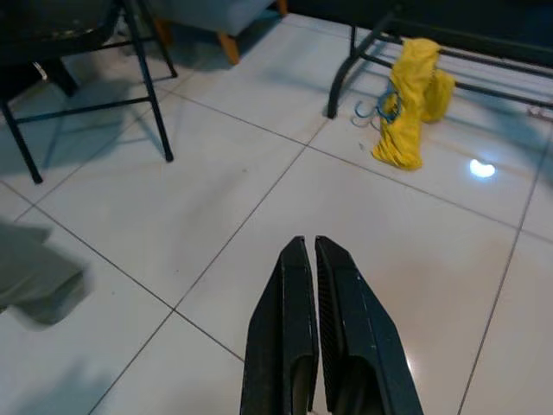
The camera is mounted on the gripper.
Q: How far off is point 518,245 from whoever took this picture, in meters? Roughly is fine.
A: approx. 0.76 meters
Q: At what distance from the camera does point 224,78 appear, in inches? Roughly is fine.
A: approx. 46 inches
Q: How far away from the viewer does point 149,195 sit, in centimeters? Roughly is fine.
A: approx. 92 centimeters
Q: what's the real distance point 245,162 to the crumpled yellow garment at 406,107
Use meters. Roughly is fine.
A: approx. 0.45 meters
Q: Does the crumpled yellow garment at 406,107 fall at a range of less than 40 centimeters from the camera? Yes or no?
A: no
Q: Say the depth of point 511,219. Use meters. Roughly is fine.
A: approx. 0.80 meters
